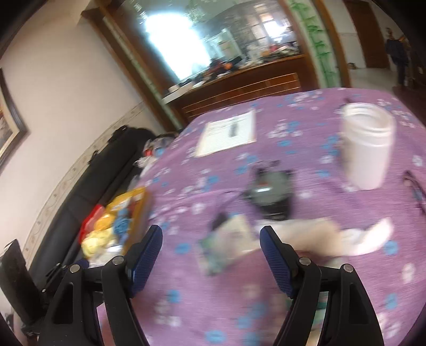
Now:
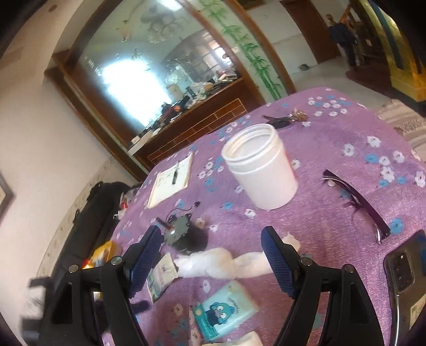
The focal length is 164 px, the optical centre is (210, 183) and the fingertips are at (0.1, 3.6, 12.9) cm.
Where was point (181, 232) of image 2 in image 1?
[280, 191]
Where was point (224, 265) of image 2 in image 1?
[331, 239]
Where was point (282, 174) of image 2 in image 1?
[383, 160]
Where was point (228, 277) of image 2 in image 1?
[332, 254]
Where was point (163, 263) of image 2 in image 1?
[233, 228]
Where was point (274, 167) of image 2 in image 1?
[384, 150]
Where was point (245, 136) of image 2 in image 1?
[355, 109]
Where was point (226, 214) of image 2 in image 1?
[319, 182]
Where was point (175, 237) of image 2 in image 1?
[273, 195]
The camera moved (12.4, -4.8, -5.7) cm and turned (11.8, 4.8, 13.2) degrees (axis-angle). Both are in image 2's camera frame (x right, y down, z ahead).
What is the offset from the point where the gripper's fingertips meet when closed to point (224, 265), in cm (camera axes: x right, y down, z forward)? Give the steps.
Same point in image 1: (331, 239)
Lens distortion: too large to triangulate
Depth ≈ 18.7 cm
Right of the camera ≈ 1.8 cm
Down from the camera ≈ 10.3 cm
From the fingertips = (right, down, depth) − fingertips = (1.8, 10.3, 18.7) − (0.1, 3.6, 12.9) = (1.7, 6.7, 5.8) cm
Between the fingers? no
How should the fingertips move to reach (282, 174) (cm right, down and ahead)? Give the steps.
Same point in image 1: (383, 160)
Lens distortion: too large to triangulate
Depth ≈ 20.5 cm
Right of the camera ≈ 9.8 cm
Down from the camera ≈ -1.2 cm
From the fingertips = (right, down, depth) − fingertips = (9.8, -1.2, 20.5) − (0.1, 3.6, 12.9) = (9.7, -4.8, 7.6) cm
Between the fingers? no
